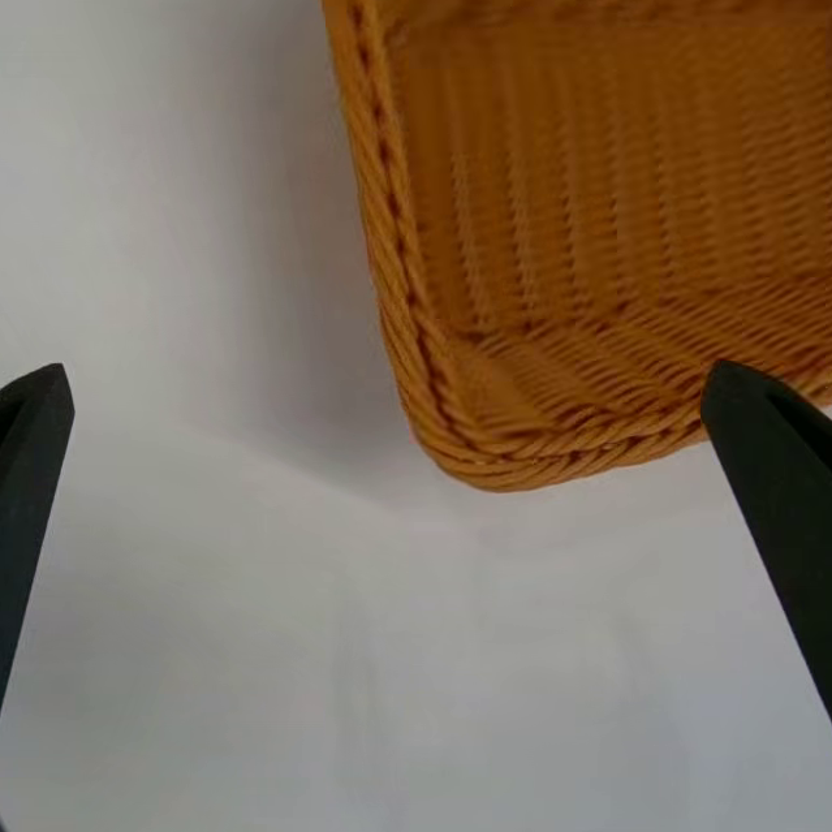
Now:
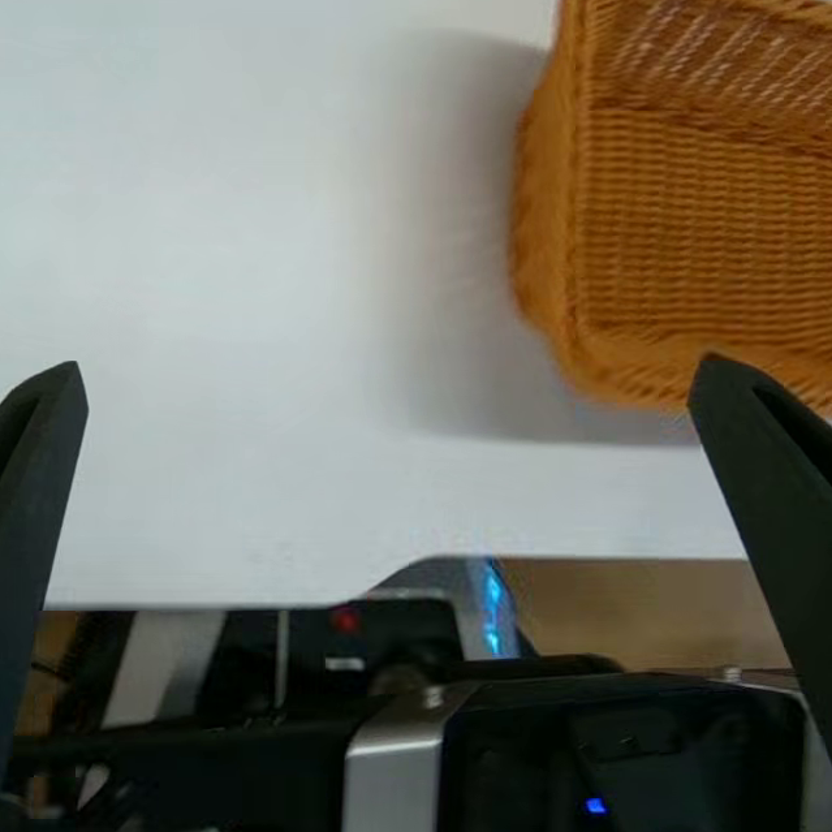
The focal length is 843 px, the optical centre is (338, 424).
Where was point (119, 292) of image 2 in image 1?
[189, 537]
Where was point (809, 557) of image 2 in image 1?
on the gripper
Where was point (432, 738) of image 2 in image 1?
out of view
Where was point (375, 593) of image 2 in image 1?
out of view
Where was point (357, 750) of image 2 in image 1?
out of view
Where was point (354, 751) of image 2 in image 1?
out of view
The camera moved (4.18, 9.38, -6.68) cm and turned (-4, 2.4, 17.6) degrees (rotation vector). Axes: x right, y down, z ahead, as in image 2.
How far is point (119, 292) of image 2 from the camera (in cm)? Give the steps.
Match in image 1: (189, 537)
Lens distortion: small
With the camera's turn undone = (189, 537) rotated by (4, -2.4, -17.6) degrees = (187, 524)
Disparity in y = 524 - 292 = 232 px
Pixels from centre = 524 - 424 = 100 px
Depth = (focal length * move down - pixels from centre * move ahead) / disparity = (843 * 9.38 - 100 * (-6.68)) / 232 = (7907.34 - (-668)) / 232 = 8575.34 / 232 = 37.0 cm
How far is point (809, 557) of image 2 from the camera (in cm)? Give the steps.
Match in image 1: it moves with the camera, so can't triangulate
Depth ≈ 9.5 cm
